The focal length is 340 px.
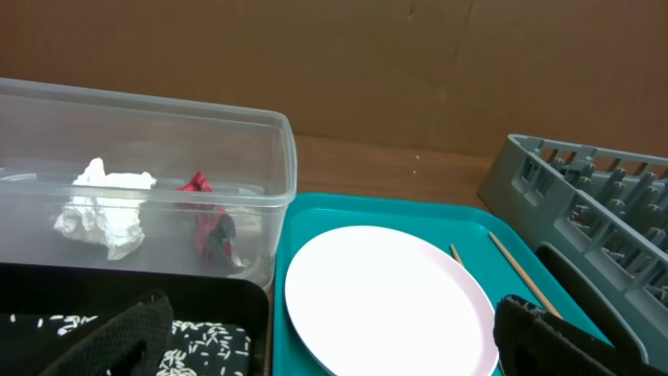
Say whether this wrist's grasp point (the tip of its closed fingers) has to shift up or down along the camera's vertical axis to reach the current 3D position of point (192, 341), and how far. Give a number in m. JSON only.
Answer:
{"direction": "down", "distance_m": 0.077}

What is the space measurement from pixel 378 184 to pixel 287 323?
28.7 cm

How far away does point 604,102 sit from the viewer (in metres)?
0.67

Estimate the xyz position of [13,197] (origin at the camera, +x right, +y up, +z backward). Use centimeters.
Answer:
(-20.3, -0.6, -21.1)

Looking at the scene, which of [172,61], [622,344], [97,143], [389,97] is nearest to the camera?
[622,344]

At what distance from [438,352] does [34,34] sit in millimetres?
665

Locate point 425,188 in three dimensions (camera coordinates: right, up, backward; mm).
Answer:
(141, 1, -534)

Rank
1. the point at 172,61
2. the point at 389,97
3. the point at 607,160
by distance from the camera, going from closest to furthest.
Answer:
the point at 172,61
the point at 389,97
the point at 607,160

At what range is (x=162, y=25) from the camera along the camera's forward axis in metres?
0.50

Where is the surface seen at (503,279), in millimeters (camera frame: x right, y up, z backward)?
(187, -100, -375)

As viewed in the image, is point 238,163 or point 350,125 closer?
point 238,163

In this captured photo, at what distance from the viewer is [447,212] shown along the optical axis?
17.87 inches

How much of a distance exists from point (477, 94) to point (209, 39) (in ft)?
1.55

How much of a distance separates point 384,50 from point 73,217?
49.0 cm

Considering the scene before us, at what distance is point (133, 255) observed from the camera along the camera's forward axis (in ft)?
0.85

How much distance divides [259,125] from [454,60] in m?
0.39

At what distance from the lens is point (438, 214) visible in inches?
17.82

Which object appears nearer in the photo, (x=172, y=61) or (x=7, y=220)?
(x=7, y=220)

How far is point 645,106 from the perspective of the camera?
0.69 m

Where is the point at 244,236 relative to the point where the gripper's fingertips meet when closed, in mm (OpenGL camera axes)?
(-67, -2, -159)

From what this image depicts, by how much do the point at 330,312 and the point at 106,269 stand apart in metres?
0.17

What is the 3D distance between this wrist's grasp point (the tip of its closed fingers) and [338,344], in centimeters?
18.6

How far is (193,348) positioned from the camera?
0.24 metres

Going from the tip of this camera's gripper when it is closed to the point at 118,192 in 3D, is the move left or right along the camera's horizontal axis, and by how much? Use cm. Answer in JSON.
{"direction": "left", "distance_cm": 13.9}

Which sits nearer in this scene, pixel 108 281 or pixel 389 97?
pixel 108 281

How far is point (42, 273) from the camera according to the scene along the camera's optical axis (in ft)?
0.76

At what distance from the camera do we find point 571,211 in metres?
0.39
